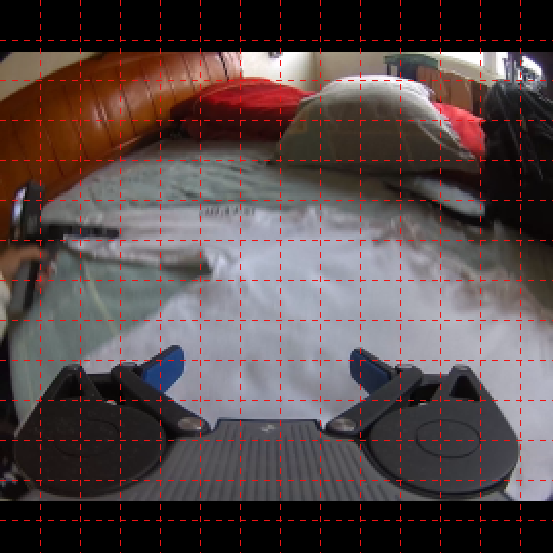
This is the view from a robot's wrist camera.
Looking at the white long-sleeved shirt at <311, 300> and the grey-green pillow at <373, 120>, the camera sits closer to the white long-sleeved shirt.
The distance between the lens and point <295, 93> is 82 cm.
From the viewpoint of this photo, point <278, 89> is 81 cm away.
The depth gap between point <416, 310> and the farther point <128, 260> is 9 cm.
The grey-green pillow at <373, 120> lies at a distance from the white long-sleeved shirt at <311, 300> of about 43 cm.
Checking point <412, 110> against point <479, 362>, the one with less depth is point <479, 362>.
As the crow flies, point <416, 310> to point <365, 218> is 18 cm.
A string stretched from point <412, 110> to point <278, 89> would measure 66 cm.
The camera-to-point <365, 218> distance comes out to 35 cm.
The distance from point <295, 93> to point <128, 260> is 96 cm.
